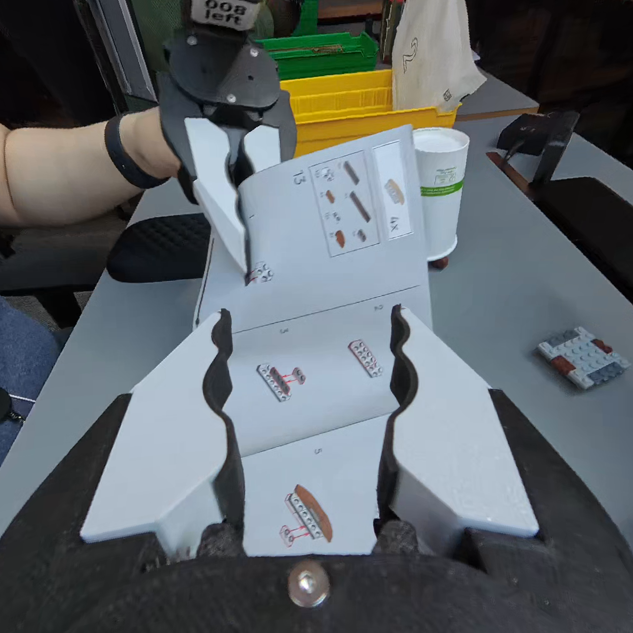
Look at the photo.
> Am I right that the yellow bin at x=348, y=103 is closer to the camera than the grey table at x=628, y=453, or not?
nope
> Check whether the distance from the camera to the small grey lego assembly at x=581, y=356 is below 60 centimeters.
yep
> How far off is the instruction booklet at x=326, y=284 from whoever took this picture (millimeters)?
The instruction booklet at x=326, y=284 sits about 207 millimeters away.
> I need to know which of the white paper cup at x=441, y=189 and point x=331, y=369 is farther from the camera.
The white paper cup at x=441, y=189 is the more distant one.
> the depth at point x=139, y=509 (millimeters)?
The depth is 61 millimeters.
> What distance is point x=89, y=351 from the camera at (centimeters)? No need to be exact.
Around 36 centimeters.
